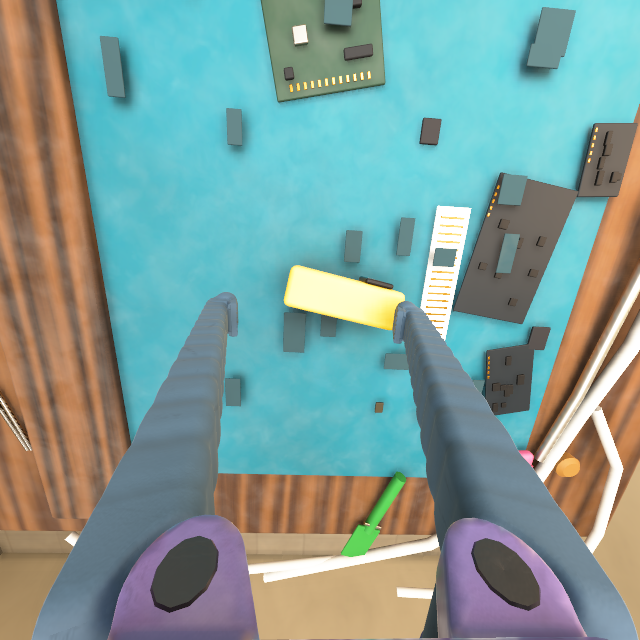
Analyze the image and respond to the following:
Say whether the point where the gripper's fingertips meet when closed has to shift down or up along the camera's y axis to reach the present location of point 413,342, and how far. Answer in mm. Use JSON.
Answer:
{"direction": "down", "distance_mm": 23}

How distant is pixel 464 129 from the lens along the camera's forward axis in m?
0.324

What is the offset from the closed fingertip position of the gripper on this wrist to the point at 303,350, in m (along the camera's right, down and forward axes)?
(-0.022, 0.055, 0.081)

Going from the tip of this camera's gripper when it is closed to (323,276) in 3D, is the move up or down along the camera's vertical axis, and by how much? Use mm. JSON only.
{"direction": "up", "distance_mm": 50}

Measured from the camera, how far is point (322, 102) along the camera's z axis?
0.312m

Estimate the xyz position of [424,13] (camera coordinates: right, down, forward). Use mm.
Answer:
(127, -372, 292)

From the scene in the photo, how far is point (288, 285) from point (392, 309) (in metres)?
0.143

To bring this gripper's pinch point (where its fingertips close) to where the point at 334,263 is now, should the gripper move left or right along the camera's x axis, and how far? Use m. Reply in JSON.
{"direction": "right", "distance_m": 0.026}

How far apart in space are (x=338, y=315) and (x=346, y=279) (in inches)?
1.92

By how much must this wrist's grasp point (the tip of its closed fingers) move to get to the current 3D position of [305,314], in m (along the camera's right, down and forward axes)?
(-0.018, -0.002, 0.067)

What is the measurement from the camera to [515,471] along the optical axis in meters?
0.066

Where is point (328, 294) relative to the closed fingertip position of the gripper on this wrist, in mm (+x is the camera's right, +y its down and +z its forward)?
(15, -27, 12)

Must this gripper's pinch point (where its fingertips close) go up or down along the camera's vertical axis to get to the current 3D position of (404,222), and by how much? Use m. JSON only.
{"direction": "up", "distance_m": 0.131}

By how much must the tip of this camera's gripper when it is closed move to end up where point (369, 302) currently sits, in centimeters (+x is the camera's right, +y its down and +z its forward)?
(7.0, -1.7, 1.8)

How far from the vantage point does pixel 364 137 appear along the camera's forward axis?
323 mm

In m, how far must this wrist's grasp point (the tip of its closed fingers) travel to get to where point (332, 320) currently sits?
0.074

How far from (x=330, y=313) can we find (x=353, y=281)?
0.170 feet

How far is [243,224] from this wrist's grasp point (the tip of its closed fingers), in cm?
17.4

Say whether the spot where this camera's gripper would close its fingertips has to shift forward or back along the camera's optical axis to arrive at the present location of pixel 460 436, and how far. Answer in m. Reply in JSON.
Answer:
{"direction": "back", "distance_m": 0.223}

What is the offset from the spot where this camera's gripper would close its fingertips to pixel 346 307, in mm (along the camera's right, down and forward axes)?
(39, -10, 18)
